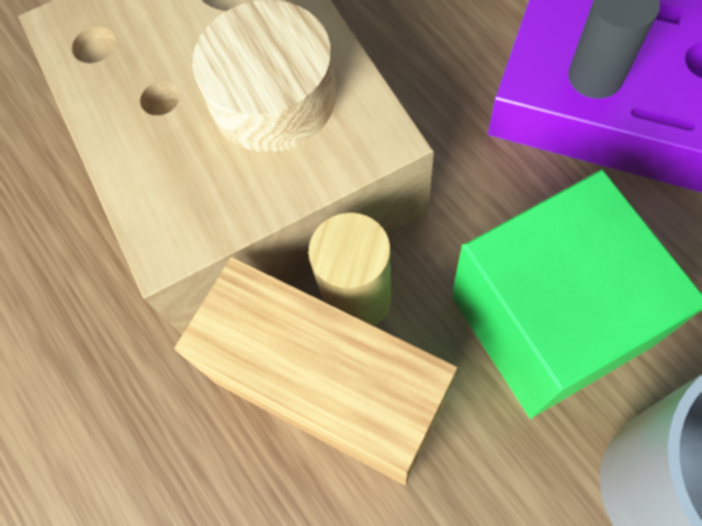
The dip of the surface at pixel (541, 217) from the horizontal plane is 0 deg.
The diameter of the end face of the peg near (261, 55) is 5.1 centimetres.
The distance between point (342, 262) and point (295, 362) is 4.1 centimetres.
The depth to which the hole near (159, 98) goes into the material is 1.2 centimetres.
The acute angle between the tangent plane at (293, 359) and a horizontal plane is 0 deg.
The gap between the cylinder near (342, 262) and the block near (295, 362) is 0.8 centimetres.
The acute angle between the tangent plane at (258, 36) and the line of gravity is 90 deg.
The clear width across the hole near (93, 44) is 1.9 centimetres.
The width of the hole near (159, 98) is 1.7 centimetres.
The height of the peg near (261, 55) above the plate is 2.6 centimetres.
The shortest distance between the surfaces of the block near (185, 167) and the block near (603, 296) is 4.0 centimetres.
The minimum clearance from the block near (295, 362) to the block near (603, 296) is 2.5 centimetres.
